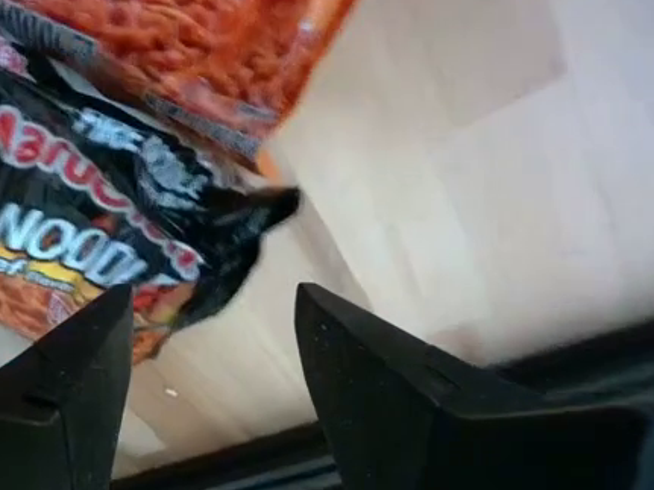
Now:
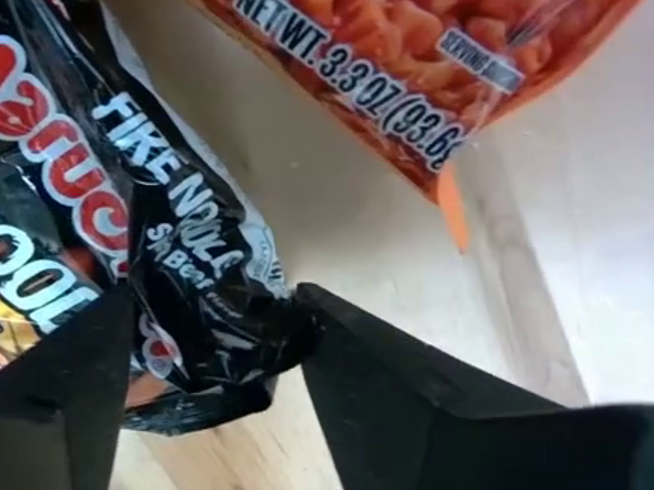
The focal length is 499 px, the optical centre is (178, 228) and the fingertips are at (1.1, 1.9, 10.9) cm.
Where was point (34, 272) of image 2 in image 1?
[80, 242]
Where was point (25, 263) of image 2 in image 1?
[72, 238]
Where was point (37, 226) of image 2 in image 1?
[70, 212]
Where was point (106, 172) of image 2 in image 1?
[95, 161]
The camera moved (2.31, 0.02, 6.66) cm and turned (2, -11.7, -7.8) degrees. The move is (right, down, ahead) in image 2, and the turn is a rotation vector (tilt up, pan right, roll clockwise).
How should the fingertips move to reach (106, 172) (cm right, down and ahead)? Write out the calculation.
Match in image 1: (95, 161)
Lens distortion: small
Corrected for the turn = (95, 161) rotated by (-2, 11.7, 7.8) degrees = (206, 176)
Parallax in x = 206 - 106 = 100 px
Pixels from centre = 206 - 178 = 28 px
Depth = (focal length * move right - pixels from centre * move ahead) / parallax = (499 * 2.31 - 28 * 6.66) / 100 = (1152.69 - 186.48) / 100 = 966.21 / 100 = 9.7 cm
Right of the camera = (x - centre x) * depth / focal length = (106 - 178) * 9.7 / 499 = -1.4 cm
Down from the camera = (y - centre y) * depth / focal length = (172 - 228) * 9.7 / 499 = -1.1 cm
From the fingertips = (right, down, depth) - fingertips = (-1.4, -1.1, 9.7) - (1.1, 1.9, 10.9) = (-2.5, -3.0, -1.2) cm
If I closed now, would that point be between the fingertips? no
